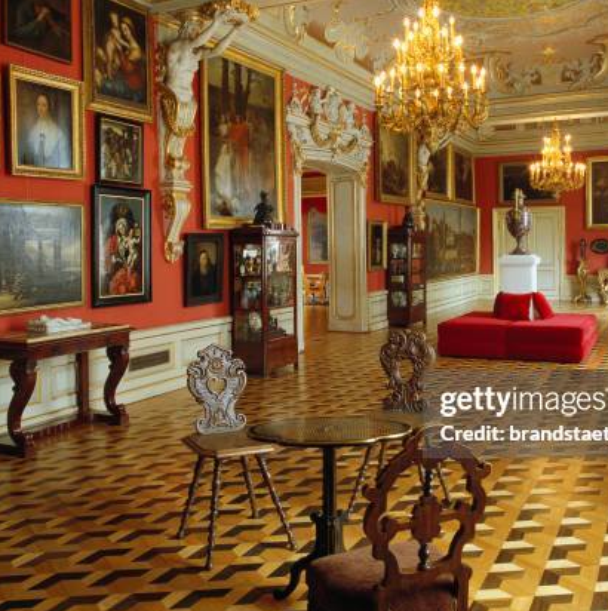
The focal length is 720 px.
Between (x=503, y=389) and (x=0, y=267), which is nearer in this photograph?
(x=0, y=267)

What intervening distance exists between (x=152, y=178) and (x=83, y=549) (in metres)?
5.48

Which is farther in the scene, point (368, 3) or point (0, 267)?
point (368, 3)

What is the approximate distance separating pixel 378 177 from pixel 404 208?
1.66m

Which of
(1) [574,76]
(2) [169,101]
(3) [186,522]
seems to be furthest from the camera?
(1) [574,76]

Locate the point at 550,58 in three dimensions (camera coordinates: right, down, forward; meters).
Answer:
(5.69, -5.68, 15.96)

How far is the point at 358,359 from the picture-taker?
11.5 m

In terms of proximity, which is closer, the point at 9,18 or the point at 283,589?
the point at 283,589

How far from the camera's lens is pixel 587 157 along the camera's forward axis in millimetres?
20866

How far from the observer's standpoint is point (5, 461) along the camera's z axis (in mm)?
6606

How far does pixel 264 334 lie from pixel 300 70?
4739 millimetres

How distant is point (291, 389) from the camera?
9394mm

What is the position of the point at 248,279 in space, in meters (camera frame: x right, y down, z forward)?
(-0.79, -0.38, 10.31)

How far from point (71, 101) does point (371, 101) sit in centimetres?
818

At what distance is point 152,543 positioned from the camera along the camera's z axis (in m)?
4.69

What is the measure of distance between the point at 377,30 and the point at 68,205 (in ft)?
25.9

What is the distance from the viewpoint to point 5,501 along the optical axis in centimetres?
554

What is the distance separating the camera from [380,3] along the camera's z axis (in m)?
11.8

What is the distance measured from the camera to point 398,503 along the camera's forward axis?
5293 millimetres

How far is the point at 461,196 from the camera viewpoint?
20945mm

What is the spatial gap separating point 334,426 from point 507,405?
4.80 meters

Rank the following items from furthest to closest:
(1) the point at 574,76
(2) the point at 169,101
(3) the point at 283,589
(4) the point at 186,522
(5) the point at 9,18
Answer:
(1) the point at 574,76 > (2) the point at 169,101 > (5) the point at 9,18 > (4) the point at 186,522 > (3) the point at 283,589

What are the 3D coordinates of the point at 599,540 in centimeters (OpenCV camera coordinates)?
(187, 148, 454)
